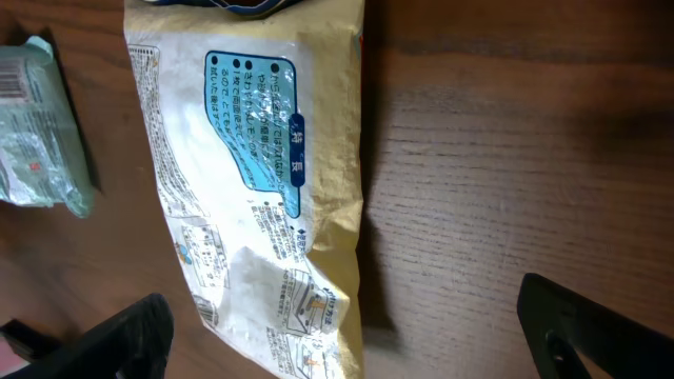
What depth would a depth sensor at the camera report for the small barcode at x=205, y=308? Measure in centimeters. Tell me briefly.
20.7 cm from the camera.

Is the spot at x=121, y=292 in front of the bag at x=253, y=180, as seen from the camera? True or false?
False

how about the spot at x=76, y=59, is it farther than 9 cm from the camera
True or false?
True

